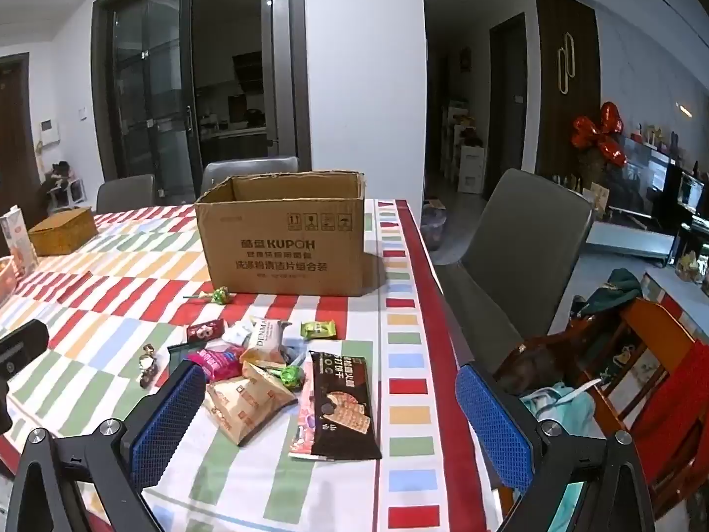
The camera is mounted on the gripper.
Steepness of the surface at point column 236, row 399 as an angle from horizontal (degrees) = 30
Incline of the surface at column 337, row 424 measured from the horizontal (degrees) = 17
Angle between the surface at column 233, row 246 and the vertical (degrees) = 3
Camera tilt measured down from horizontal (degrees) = 29
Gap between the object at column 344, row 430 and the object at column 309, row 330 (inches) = 2.0
